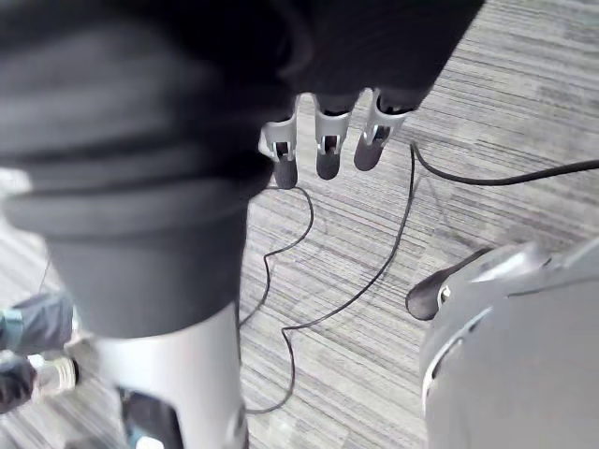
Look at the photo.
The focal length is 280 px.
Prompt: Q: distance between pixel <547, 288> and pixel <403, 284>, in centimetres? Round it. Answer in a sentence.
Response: The Euclidean distance from pixel <547, 288> to pixel <403, 284> measures 38 cm.

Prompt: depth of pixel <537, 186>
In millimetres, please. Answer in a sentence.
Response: The camera sees pixel <537, 186> at a depth of 491 mm.

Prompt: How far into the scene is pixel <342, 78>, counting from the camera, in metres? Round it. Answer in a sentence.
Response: Seen from the camera, pixel <342, 78> lies at a depth of 0.06 m.

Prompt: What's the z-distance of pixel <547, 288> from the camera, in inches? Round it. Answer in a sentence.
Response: From the lens, pixel <547, 288> is about 8 in away.

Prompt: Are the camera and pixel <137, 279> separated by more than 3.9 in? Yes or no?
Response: No

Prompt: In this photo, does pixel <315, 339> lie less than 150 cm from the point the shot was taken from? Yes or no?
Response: Yes

